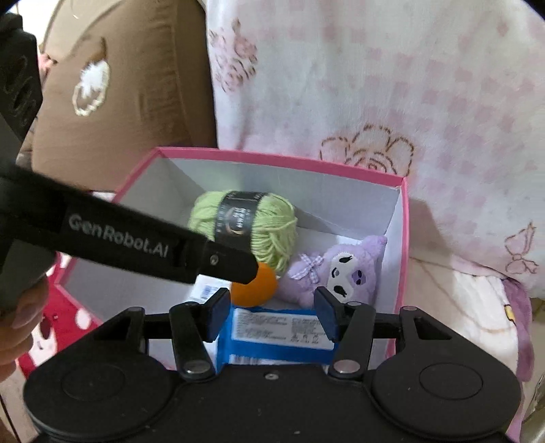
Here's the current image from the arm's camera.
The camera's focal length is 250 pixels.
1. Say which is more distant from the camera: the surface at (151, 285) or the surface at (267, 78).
the surface at (151, 285)
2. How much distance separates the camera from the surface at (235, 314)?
22 centimetres
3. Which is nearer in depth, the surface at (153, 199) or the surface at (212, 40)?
the surface at (212, 40)
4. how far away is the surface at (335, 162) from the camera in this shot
22 centimetres
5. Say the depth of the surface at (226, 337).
21 centimetres
